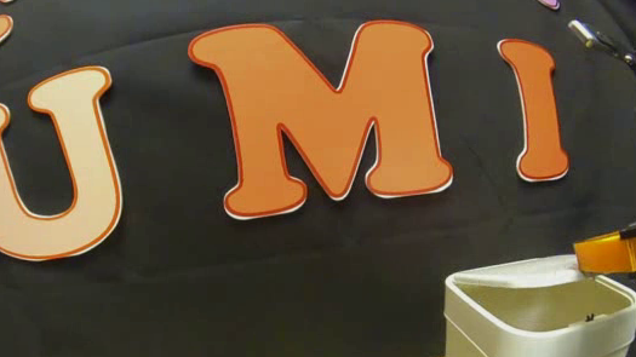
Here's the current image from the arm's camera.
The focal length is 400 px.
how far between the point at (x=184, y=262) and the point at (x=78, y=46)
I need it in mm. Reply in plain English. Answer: Roughly 146 mm.
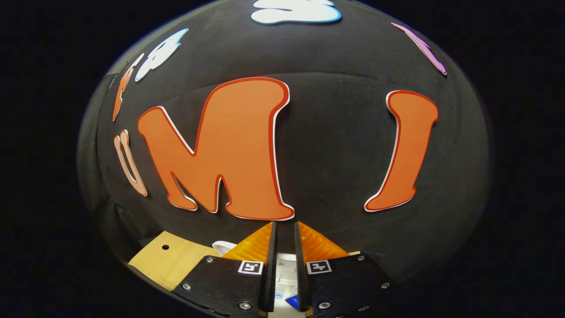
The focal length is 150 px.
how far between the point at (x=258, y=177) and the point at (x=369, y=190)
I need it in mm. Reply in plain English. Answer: Roughly 210 mm.
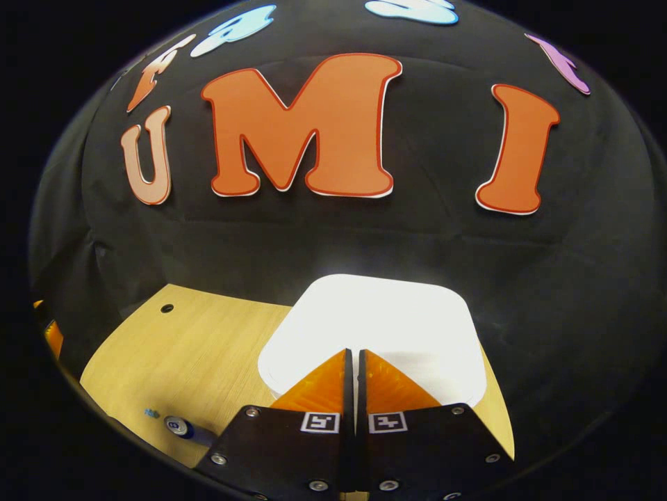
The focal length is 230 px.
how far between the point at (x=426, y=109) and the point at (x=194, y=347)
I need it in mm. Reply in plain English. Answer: Roughly 792 mm.
